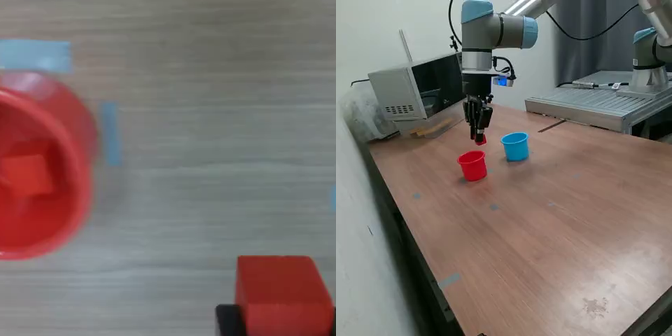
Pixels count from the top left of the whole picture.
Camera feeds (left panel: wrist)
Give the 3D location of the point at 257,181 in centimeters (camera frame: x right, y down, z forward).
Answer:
(6.0, 0.9, 32.2)

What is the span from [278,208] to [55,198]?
0.148 metres

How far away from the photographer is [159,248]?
34.5 cm

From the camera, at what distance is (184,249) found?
1.131 feet

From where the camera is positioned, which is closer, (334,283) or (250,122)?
(250,122)

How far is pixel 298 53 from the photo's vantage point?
287 millimetres

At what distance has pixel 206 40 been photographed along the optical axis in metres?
0.286

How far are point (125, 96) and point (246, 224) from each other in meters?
0.122

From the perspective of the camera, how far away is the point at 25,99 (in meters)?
0.230

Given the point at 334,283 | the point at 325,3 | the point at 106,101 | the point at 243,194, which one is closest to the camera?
the point at 325,3

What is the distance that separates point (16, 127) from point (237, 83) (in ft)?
0.457

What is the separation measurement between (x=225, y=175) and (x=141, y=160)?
5.7 cm

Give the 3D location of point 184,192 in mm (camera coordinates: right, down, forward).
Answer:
(12, 16, 327)

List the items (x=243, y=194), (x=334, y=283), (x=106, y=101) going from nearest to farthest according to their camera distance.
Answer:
(x=106, y=101) → (x=243, y=194) → (x=334, y=283)

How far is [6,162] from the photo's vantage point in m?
0.286

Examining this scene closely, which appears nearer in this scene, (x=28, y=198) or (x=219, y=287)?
(x=28, y=198)

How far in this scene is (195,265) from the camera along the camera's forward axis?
1.149ft

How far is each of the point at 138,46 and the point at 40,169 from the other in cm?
9.3

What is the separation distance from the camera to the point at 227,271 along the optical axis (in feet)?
1.153

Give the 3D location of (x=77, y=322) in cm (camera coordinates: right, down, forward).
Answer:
(-6.9, 11.8, 37.4)

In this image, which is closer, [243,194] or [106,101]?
[106,101]

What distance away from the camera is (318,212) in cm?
32.9

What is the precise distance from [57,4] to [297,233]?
0.706 feet
